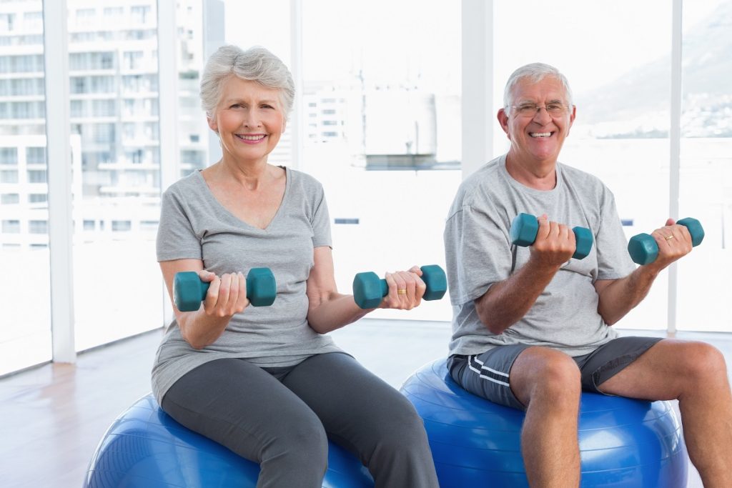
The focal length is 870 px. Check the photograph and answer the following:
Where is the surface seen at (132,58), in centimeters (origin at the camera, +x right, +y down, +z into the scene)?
(-120, -96, 446)

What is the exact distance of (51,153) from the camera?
3617 millimetres

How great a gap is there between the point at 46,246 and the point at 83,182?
575 millimetres

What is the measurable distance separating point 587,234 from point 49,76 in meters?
2.70

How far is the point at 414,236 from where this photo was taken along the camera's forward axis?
4648 millimetres

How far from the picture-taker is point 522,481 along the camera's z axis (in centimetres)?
171

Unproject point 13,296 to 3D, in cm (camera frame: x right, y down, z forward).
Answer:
(-145, 22, 358)

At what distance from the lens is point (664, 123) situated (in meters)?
4.25

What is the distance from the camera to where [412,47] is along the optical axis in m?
4.60

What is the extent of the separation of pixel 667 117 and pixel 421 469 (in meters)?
3.25

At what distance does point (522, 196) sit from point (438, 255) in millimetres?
2711

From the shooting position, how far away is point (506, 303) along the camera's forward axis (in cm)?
177

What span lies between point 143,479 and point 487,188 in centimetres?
94

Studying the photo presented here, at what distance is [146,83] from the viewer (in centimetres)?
454

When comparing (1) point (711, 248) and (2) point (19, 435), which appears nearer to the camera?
(2) point (19, 435)

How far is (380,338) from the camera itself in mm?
4293

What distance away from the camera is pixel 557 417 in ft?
5.30

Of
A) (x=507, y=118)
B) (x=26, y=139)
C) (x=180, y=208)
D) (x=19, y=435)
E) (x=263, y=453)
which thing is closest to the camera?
(x=263, y=453)

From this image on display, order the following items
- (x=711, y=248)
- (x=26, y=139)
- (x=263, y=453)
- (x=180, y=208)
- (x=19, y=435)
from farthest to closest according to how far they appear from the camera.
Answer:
(x=711, y=248) → (x=26, y=139) → (x=19, y=435) → (x=180, y=208) → (x=263, y=453)

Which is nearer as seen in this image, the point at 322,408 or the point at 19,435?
the point at 322,408

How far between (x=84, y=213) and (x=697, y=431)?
3.23 meters

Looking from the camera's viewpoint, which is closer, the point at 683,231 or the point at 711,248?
the point at 683,231

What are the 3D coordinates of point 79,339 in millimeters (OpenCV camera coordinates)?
(-1327, 444, 4027)
